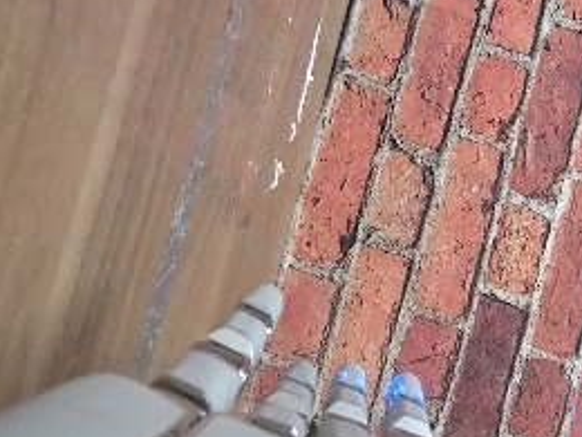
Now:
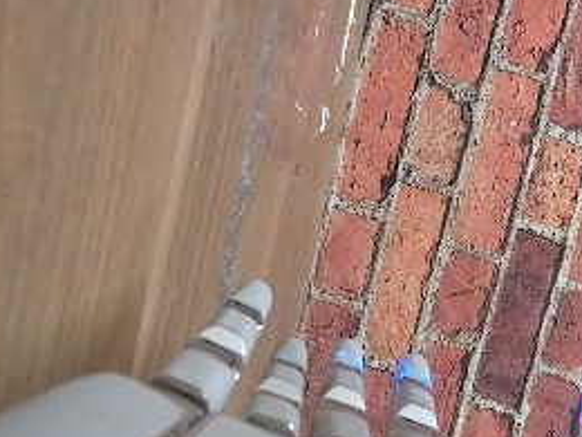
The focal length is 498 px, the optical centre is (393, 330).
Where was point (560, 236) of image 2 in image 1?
[524, 302]
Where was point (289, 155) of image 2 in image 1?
[237, 209]
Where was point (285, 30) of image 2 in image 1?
[232, 77]
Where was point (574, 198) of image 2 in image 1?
[536, 265]
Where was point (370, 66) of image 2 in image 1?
[331, 127]
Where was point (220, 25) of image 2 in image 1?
[146, 57]
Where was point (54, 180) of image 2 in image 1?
out of view
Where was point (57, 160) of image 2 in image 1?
out of view
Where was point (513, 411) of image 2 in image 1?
out of view
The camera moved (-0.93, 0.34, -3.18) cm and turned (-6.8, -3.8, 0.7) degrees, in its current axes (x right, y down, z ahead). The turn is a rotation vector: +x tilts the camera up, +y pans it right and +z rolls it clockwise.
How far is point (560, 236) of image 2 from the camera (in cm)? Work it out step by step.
Match in image 1: (524, 302)
Lens distortion: small, but non-square pixels can throw off triangulation
Estimated depth ~ 56.1 cm
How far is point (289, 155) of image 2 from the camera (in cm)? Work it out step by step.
Match in image 1: (237, 209)
Lens distortion: small, but non-square pixels can throw off triangulation
Estimated depth ~ 37.1 cm
